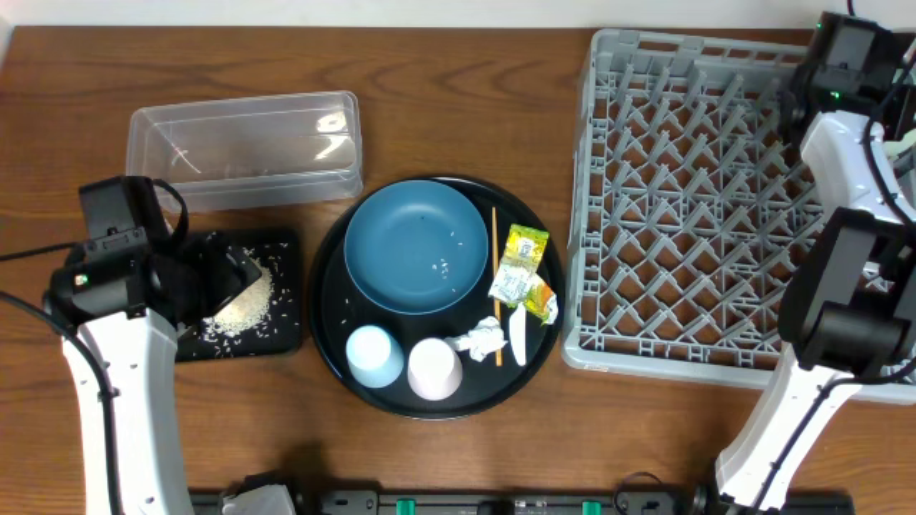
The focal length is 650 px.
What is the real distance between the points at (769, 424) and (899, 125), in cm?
39.9
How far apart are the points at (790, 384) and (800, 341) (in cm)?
5.3
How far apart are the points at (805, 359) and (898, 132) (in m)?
0.366
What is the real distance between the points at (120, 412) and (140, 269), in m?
0.106
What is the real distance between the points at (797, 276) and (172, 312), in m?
0.531
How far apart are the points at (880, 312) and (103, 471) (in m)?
0.594
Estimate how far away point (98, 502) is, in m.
0.406
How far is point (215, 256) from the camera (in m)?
0.660
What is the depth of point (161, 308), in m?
0.491
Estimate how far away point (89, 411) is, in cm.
43.3
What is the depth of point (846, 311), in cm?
54.0
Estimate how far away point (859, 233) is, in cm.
51.9
